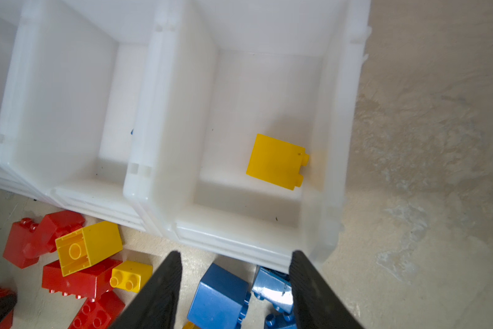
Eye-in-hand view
Sorting by position in the frame with the highest in the image listed first, which of the yellow lego located at [93, 243] or the blue brick located at [218, 311] comes first?
Options: the blue brick | the yellow lego
the yellow lego
If the box drawn around the yellow brick located at [131, 274] is expanded until it covers the blue brick located at [218, 311] too, which vertical edge of the box stays where it was, the left or right one?
Options: left | right
left
If the photo is flipped horizontally, on which side of the blue brick located at [218, 311] would the yellow lego located at [93, 243] appear: right or left?
Options: left | right
right
Drag the yellow lego located at [93, 243] horizontally toward the nearest side edge of the frame. Which of its sides is at the front, right or left?
Options: left | right
left
